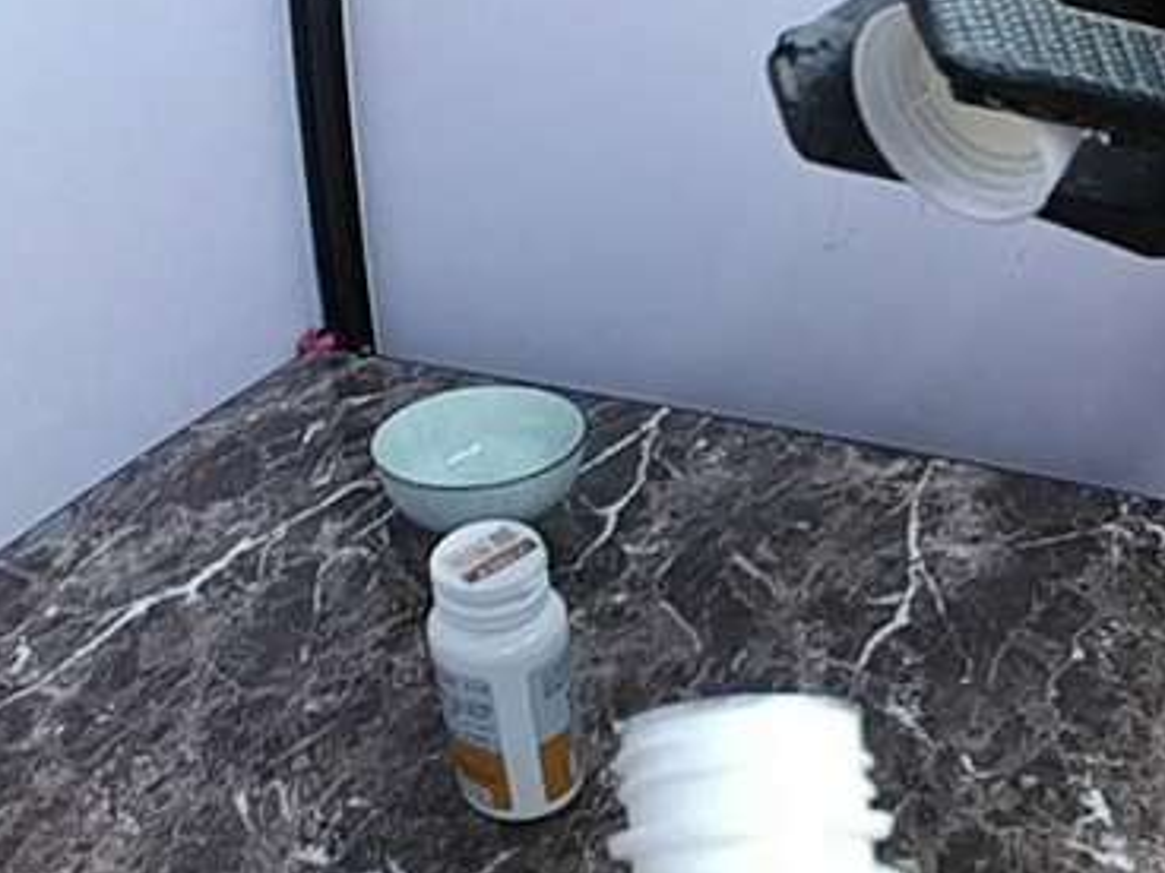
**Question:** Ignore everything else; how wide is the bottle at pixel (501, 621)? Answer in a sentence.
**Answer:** For the bottle at pixel (501, 621), the width is 4.5 centimetres.

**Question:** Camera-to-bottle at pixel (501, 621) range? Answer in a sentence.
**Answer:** In this image, the depth of the bottle at pixel (501, 621) is roughly 35.0 centimetres.

